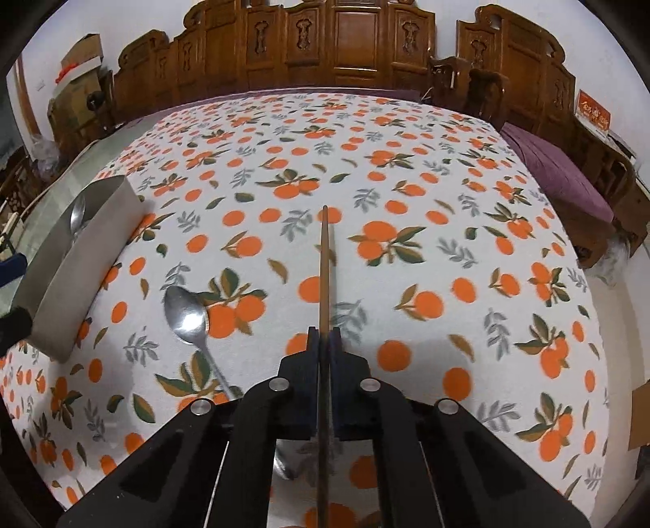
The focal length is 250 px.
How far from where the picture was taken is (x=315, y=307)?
161 mm

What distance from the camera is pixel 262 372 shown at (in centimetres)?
13.6

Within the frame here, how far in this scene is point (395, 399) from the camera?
71 mm

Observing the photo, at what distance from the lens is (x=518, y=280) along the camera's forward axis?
6.52 inches

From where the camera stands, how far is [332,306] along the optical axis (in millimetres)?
161

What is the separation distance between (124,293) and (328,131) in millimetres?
325

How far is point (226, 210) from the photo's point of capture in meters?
0.222

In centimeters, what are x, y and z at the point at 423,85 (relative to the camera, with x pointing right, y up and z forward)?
(43.8, 82.5, 80.0)

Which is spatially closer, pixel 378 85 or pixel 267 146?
pixel 267 146

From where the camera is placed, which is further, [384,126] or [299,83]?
[299,83]

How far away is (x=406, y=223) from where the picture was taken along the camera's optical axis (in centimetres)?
20.3

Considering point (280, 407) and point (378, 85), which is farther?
point (378, 85)

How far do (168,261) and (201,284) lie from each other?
50mm

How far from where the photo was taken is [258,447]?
0.052 metres

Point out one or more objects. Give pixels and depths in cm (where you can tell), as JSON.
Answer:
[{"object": "tray", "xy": [81, 260]}, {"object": "metal spoon", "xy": [187, 312], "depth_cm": 15.7}, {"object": "brown wooden chopstick", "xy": [325, 264], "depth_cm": 16.1}, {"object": "purple cushioned bench", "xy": [557, 171]}]

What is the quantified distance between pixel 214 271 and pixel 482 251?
22.1 cm

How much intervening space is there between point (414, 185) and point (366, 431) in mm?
235

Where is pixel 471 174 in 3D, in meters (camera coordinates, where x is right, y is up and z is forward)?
(0.185, 0.124, 0.255)
